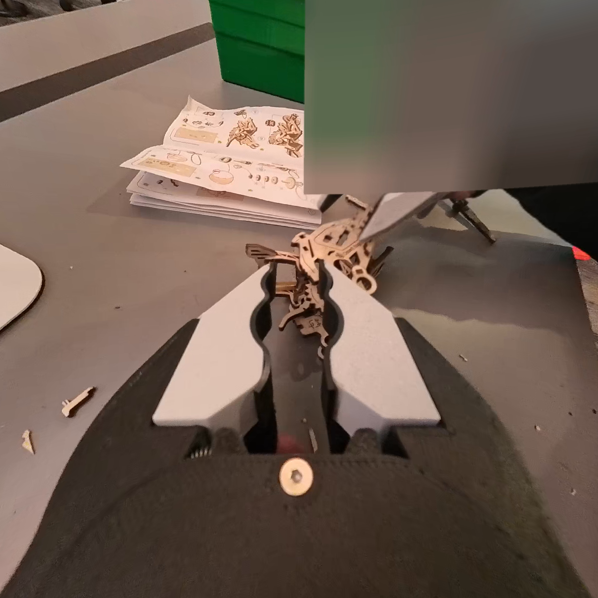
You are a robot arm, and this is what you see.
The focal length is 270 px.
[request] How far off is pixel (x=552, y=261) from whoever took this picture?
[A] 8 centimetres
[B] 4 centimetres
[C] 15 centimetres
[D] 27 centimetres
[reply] D
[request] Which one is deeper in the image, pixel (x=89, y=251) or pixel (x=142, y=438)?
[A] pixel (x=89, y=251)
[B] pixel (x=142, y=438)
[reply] A
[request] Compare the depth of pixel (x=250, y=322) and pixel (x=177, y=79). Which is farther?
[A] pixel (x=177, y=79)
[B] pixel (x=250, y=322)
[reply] A
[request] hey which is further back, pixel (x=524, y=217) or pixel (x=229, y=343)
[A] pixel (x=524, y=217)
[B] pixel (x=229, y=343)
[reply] A
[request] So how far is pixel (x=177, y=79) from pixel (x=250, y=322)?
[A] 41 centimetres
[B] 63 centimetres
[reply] A
